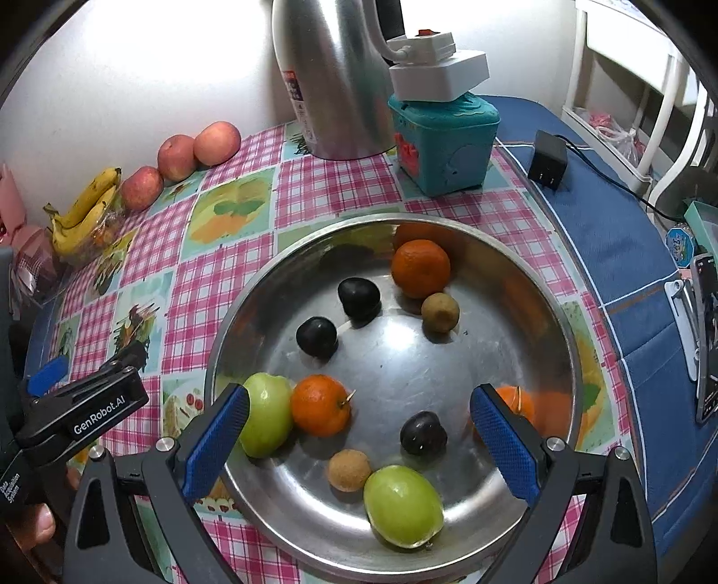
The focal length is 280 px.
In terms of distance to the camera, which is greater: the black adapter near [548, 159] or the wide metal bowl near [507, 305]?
That would be the black adapter.
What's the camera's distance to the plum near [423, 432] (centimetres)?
About 13.8 centimetres from the camera.
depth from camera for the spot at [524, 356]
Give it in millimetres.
158 millimetres from the camera.
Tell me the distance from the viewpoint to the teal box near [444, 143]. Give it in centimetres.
17.8 centimetres.
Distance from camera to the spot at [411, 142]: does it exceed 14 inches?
no
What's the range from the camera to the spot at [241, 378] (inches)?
Maybe 6.8 inches.
